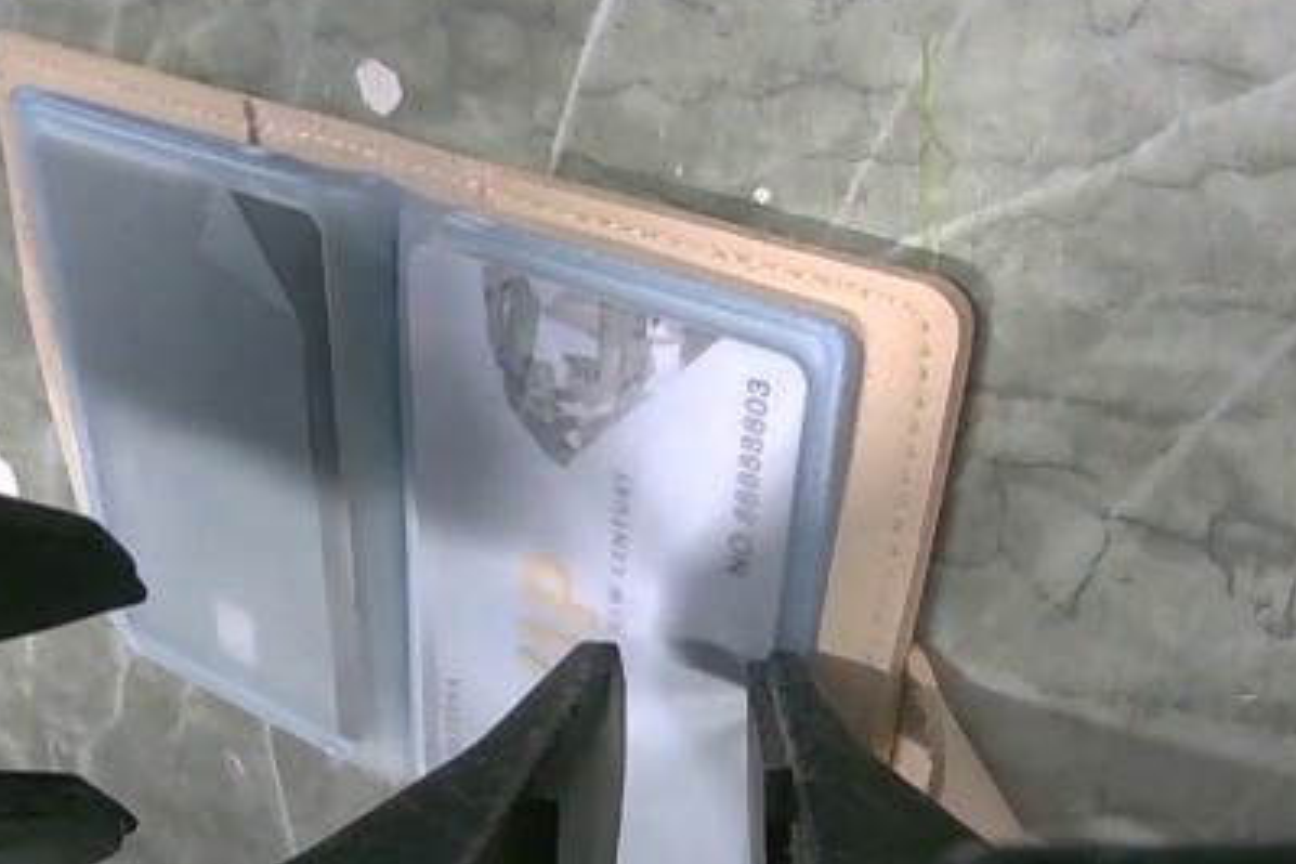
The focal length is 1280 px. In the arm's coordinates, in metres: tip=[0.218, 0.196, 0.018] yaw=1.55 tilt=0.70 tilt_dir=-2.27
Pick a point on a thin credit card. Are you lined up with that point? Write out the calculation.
Thin credit card: at (615, 475)
Spot straight below the gripper: (725, 647)
Offset right in the picture ≈ -0.015 m
Offset up in the picture ≈ 0.019 m
Picture right, in the arm's axes = (cos(yaw), sin(yaw)) = (cos(1.55), sin(1.55)) = (0.021, 1.000)
Picture up, in the arm's axes = (-sin(yaw), cos(yaw)) = (-1.000, 0.021)
Move = offset right * picture right + offset up * picture up = -0.015 * (0.021, 1.000) + 0.019 * (-1.000, 0.021) = (-0.019, -0.015) m
Goal = tip + move = (0.218, 0.196) + (-0.019, -0.015) = (0.199, 0.181) m
Distance to move = sqrt((-0.019)^2 + (-0.015)^2) = 0.024 m
Lined up (within 0.02 m)? 0.024 >= 0.02, so no
